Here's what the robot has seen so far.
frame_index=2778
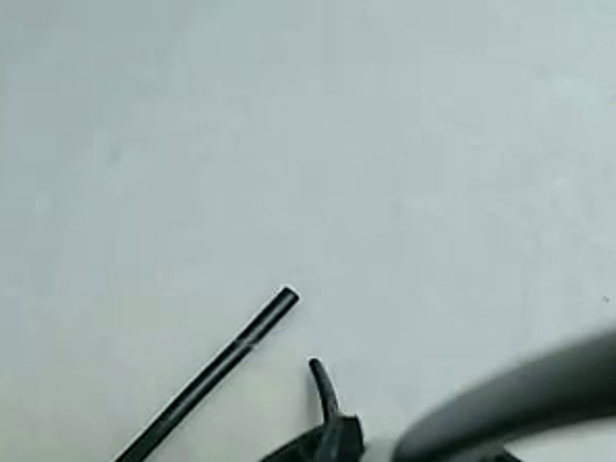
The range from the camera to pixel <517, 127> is 0.269 m.
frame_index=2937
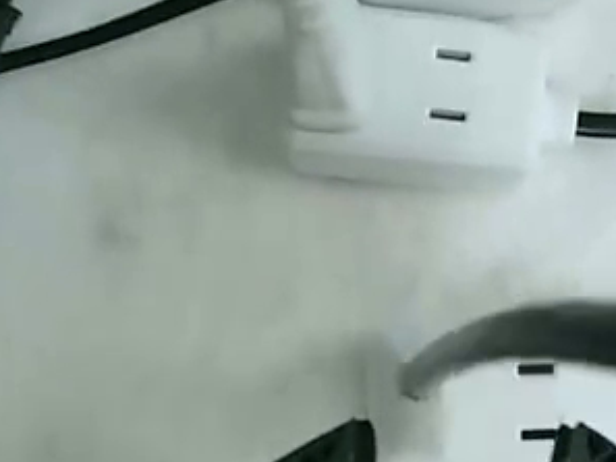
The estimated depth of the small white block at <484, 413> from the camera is 0.183 m.
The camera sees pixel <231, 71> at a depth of 0.202 m.
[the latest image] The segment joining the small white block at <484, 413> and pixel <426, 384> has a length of 0.015 m.
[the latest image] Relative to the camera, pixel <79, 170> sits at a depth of 0.201 m.
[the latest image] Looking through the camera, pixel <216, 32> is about 0.204 m away.
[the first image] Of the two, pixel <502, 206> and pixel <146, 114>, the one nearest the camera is pixel <502, 206>.
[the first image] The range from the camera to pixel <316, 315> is 0.258 m.
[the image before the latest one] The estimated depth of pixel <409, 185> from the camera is 0.269 m.
